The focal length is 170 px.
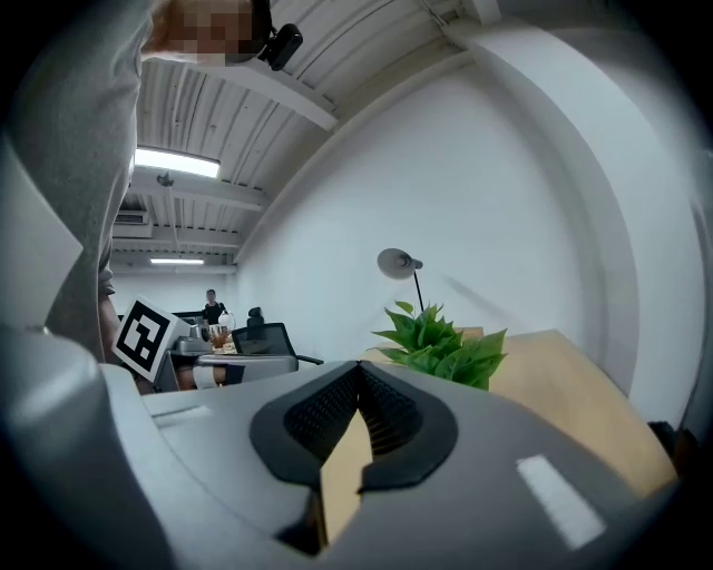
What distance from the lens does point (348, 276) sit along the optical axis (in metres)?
1.29

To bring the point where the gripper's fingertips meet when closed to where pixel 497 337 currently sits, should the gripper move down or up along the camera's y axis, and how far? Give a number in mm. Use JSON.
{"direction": "down", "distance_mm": 48}

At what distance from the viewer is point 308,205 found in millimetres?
1621

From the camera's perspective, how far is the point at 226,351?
3.585 feet

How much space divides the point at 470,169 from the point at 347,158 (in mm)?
1003

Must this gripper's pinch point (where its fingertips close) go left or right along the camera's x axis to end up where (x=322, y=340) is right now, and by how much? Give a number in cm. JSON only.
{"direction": "left", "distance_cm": 32.7}

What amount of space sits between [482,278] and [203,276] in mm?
5108

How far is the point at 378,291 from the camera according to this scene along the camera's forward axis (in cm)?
112.2

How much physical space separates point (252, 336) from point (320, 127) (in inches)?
79.98

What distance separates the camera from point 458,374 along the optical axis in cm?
20.7

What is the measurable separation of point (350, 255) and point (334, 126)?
1231 millimetres

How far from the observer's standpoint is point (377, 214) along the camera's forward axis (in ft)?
3.62

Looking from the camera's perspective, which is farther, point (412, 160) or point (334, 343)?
point (334, 343)

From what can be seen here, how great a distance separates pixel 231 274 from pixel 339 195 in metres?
3.89

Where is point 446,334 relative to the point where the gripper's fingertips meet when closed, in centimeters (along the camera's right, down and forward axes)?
(14.3, 2.8, 13.1)

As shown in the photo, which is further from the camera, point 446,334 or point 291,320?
point 291,320

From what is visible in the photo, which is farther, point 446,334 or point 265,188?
point 265,188

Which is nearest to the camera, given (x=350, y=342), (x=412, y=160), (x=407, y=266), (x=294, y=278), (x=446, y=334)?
(x=446, y=334)

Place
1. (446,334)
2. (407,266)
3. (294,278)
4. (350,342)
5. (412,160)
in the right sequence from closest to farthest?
(446,334) → (407,266) → (412,160) → (350,342) → (294,278)

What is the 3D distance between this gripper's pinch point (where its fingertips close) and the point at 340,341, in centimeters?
134.4

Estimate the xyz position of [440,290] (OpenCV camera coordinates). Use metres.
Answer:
(0.447, 0.044, 0.859)

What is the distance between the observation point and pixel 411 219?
0.95 meters

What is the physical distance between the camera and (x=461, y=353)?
0.20 metres

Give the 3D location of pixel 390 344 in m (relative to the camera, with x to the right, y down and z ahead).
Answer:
(0.204, 0.396, 1.018)

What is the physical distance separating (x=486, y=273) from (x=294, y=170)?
2.04 m

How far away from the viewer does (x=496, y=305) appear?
2.212 ft

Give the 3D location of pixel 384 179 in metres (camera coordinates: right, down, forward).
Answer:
(0.184, -0.702, 1.045)
